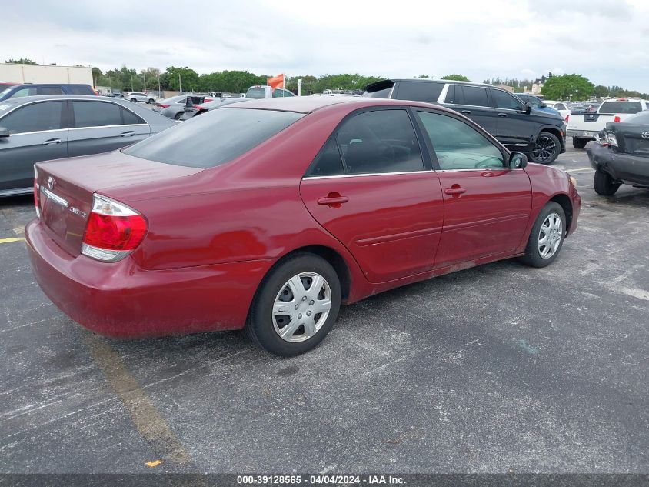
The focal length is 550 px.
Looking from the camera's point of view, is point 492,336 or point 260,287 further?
point 492,336

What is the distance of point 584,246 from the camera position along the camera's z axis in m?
6.08

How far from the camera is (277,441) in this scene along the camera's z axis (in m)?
2.53

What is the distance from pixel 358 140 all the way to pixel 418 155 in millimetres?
541

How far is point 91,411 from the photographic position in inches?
107

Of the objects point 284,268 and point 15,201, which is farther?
point 15,201

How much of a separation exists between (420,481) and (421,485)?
2 cm

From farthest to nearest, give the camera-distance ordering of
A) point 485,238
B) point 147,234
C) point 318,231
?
point 485,238
point 318,231
point 147,234

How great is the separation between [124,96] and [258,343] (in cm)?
5818

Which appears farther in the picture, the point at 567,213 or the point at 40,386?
the point at 567,213

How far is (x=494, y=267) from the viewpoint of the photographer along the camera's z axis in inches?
204

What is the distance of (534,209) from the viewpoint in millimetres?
4768

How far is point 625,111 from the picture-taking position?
17.3 metres

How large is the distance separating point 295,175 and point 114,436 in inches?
64.9

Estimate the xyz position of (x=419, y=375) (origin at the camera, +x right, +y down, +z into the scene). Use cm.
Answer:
(54, 76, 314)

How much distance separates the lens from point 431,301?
168 inches

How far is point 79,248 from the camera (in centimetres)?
286

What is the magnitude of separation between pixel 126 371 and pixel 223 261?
2.99 feet

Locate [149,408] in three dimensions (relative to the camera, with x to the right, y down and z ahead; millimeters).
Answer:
(-879, 827, 2756)

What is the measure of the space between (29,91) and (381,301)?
11.4 m

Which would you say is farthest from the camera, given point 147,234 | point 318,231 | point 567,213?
point 567,213

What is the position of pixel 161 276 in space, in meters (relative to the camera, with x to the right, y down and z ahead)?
(-0.80, 0.16, 2.70)

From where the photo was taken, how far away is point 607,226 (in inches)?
280
